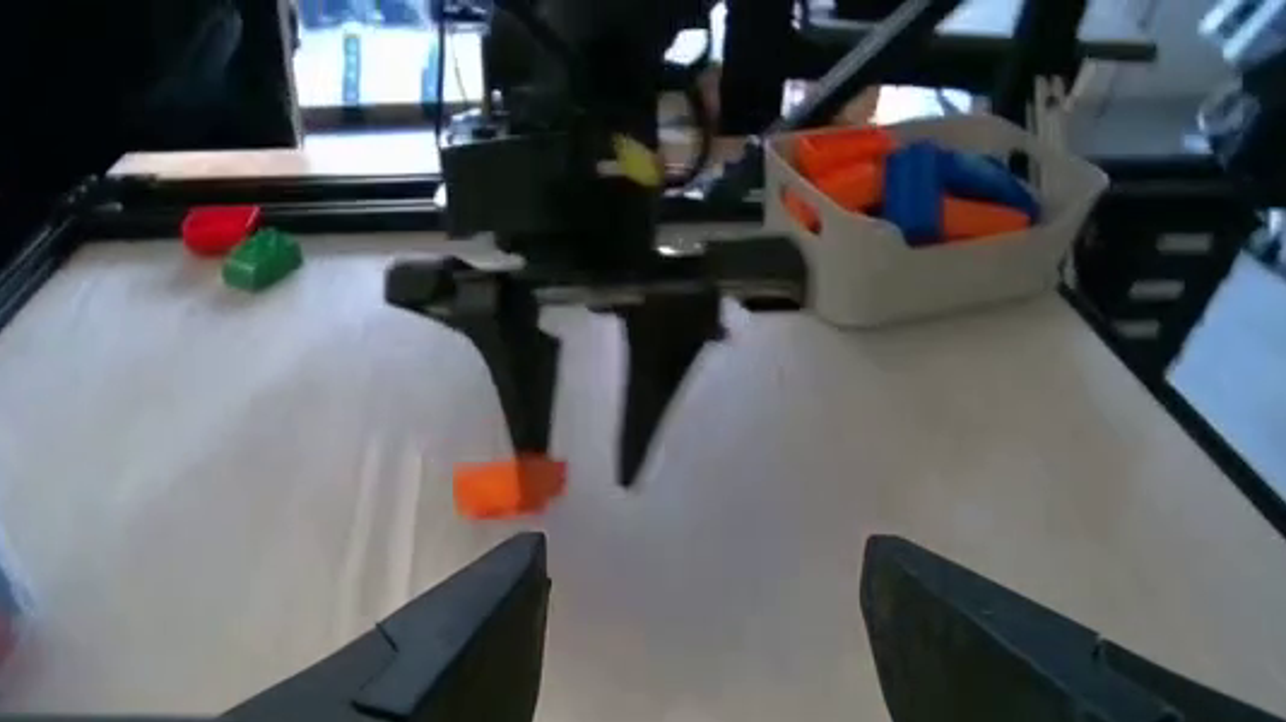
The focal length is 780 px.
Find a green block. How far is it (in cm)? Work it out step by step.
Location: (266, 256)
Edge pixels: (227, 283), (293, 239)
Apparent span = sqrt((293 - 227)^2 + (283 - 239)^2) = 79 px
True span: about 5.5 cm
Depth = focal length * true span / apparent span = 780 * 5.5 / 79 = 54.3 cm
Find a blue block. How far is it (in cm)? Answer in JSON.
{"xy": [913, 188], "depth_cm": 48.4}
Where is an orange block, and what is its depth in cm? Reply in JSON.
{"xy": [974, 217], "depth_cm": 49.8}
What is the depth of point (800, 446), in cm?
42.9
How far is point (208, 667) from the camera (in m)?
0.326
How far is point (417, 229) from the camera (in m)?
0.612
